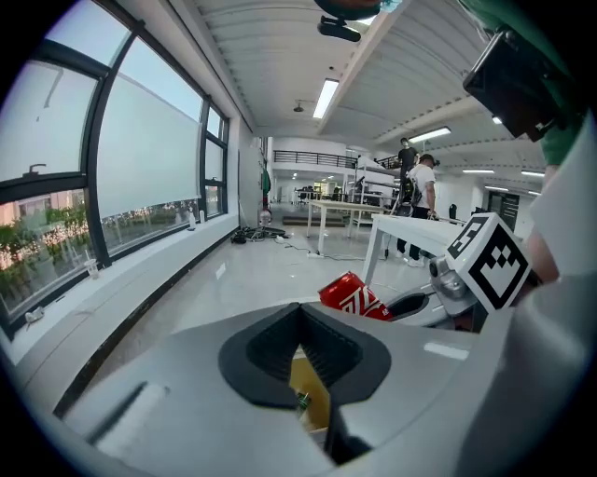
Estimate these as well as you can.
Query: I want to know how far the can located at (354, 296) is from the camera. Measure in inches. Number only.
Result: 5.8
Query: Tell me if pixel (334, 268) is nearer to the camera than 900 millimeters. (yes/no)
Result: No
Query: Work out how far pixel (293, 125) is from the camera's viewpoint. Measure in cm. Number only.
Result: 338.1
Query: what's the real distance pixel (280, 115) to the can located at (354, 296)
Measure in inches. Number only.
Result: 161.9
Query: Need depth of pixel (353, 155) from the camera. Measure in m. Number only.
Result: 4.797
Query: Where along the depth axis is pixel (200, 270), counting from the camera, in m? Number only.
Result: 1.416
